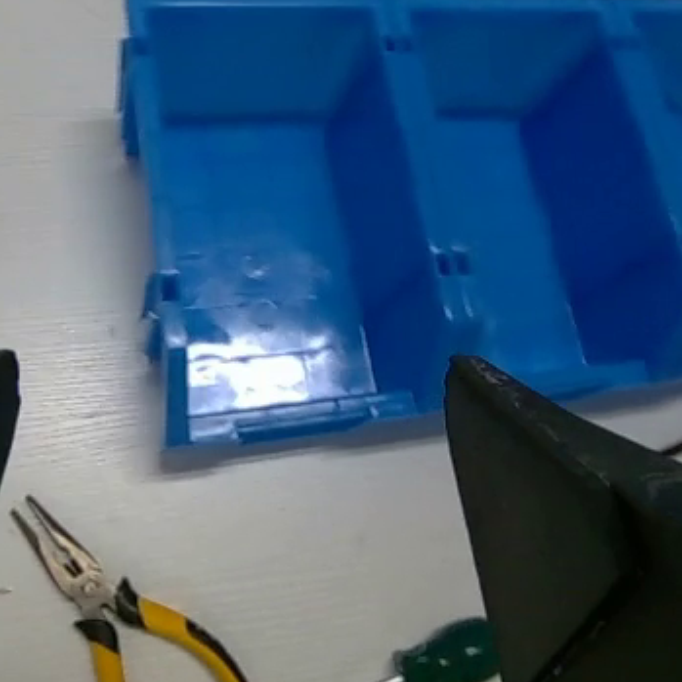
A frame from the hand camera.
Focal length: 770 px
Prompt: If the camera pans steadily, which direction, left or right, keeps the green screwdriver handle located at (458, 657) in view the longest?
(A) left
(B) right
Response: (B) right

Prompt: As the wrist camera sees it, which direction, left or right, brings the gripper toward contact with the green screwdriver handle located at (458, 657)?
(A) right
(B) left
Response: (A) right

